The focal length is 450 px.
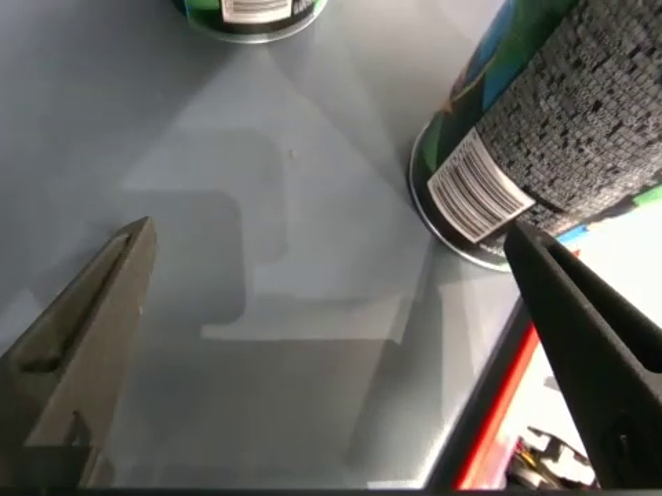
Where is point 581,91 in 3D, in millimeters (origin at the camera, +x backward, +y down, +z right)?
(-94, -31, 49)

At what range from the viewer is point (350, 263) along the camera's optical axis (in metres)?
0.148

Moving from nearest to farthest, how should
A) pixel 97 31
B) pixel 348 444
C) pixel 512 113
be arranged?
pixel 512 113, pixel 348 444, pixel 97 31

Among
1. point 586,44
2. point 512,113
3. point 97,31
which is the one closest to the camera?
point 586,44

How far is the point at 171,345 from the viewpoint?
0.132 meters

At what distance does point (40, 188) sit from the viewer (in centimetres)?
14.2

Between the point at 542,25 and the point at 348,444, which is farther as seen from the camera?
the point at 348,444

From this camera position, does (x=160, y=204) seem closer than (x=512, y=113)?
No

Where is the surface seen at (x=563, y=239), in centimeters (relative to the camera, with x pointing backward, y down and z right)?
(-13.3, -0.2, 6.5)

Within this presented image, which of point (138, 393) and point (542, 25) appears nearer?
point (542, 25)

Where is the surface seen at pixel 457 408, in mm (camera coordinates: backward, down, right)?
(-140, 49, 38)

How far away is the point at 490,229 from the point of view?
13.9 centimetres

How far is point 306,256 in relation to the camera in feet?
0.483

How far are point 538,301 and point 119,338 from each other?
9.8cm

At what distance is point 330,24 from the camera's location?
17.9 centimetres

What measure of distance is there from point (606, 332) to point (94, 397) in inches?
3.90

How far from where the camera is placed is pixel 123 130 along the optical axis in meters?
0.153

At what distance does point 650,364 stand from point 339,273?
0.271ft

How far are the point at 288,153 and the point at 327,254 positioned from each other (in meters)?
0.039

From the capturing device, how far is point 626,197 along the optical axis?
4.21 inches

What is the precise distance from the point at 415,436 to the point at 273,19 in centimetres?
14.8

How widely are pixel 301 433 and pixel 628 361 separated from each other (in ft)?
0.275

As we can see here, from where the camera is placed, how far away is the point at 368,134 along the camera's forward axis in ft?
0.542
